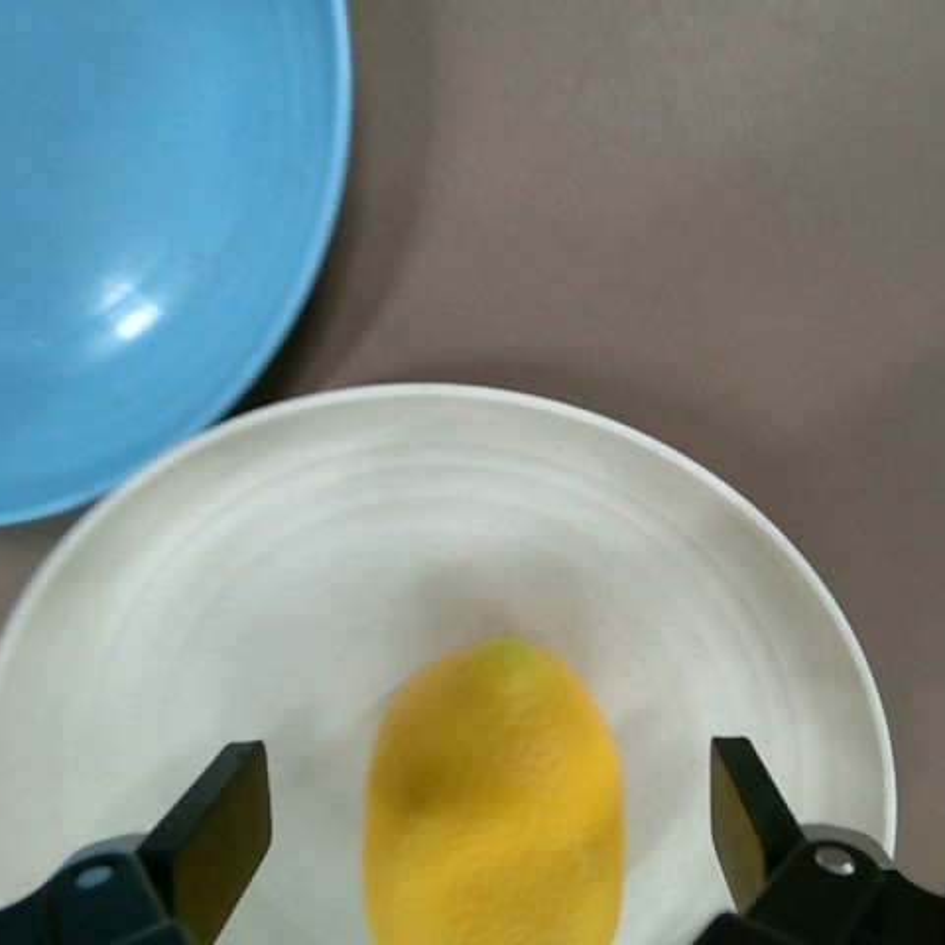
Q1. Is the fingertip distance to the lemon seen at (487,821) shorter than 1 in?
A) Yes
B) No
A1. A

